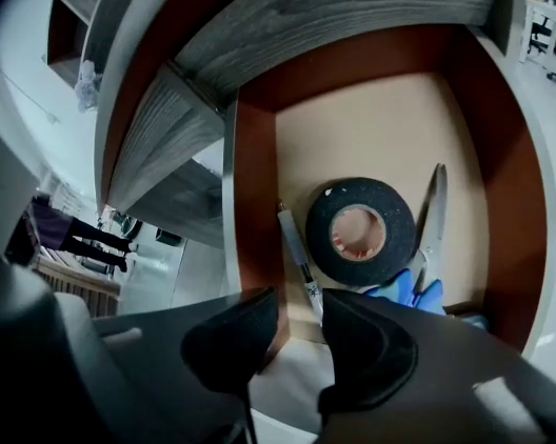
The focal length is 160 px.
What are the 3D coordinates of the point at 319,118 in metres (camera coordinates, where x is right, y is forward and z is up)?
(0.035, 0.122, 0.093)

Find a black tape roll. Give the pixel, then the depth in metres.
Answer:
[358,231], 0.101 metres

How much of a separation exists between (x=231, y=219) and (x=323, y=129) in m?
0.105

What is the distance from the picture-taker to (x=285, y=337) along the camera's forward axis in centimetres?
13.1

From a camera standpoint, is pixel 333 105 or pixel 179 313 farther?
pixel 333 105

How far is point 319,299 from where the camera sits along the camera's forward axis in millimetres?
117

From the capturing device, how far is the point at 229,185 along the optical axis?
102 millimetres

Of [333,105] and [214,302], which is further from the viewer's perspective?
[333,105]

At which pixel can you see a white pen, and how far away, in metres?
[301, 258], 0.123 metres

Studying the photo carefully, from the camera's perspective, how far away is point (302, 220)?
0.425 feet

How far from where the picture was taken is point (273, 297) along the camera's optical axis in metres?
0.097

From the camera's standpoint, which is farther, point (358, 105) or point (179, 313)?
point (358, 105)

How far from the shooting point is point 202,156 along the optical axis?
858 millimetres

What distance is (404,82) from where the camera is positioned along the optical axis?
79 mm

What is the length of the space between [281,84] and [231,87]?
1.69 inches

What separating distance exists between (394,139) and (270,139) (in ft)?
0.348

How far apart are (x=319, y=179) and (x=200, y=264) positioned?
42.66 inches

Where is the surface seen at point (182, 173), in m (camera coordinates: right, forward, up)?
(-0.450, 0.683, 0.220)

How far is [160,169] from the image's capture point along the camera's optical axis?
7.52 inches

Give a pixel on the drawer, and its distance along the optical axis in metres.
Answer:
[254, 210], 0.115 metres
